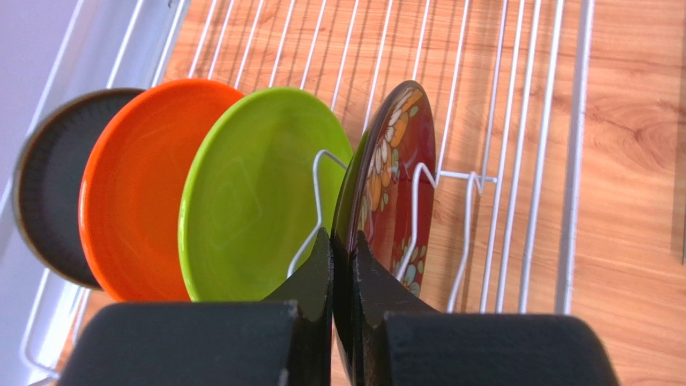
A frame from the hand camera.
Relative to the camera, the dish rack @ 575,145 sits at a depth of 26.1 cm.
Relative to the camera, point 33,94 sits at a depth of 31.3 cm.
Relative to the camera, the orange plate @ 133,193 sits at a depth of 16.5 cm.
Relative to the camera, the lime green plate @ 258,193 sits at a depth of 17.5 cm.
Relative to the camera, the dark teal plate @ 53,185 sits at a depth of 18.6 cm.
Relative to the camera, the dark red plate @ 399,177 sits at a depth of 17.8 cm.
